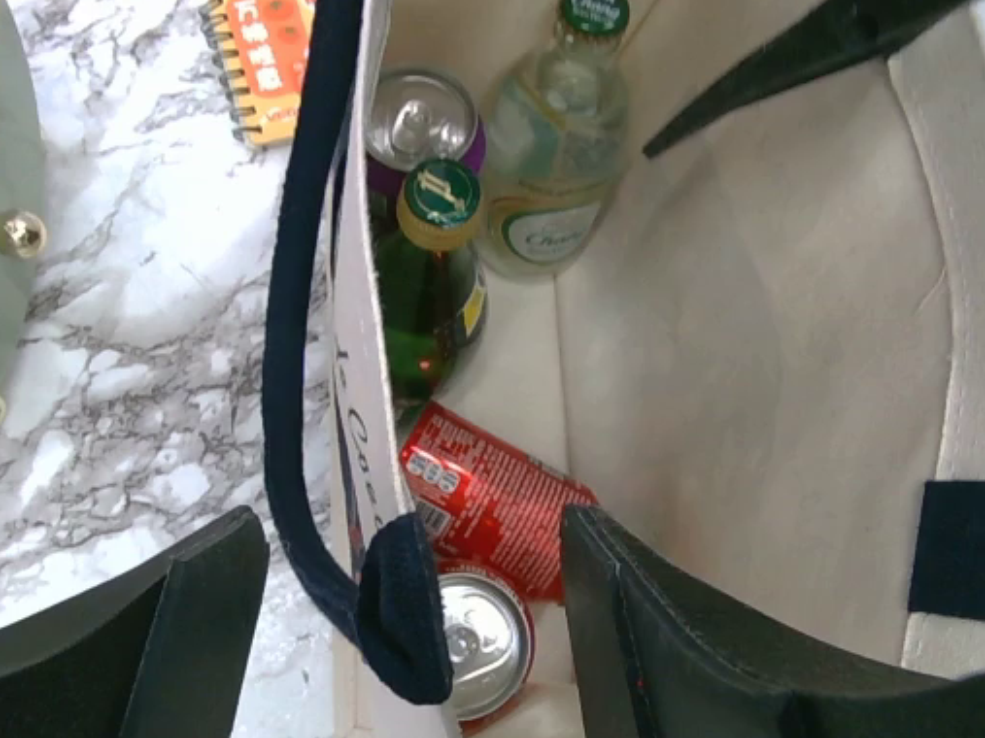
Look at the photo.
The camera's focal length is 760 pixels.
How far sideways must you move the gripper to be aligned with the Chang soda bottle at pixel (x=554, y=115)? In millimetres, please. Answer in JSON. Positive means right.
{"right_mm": 51}

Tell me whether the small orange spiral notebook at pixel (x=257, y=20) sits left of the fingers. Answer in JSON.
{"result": true}

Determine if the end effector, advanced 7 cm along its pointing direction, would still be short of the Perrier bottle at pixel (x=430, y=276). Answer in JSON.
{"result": true}

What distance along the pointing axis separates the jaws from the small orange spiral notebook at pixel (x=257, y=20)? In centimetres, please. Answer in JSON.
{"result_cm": 38.9}

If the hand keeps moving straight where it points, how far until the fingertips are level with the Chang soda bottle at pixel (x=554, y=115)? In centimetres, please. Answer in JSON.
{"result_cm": 20.4}

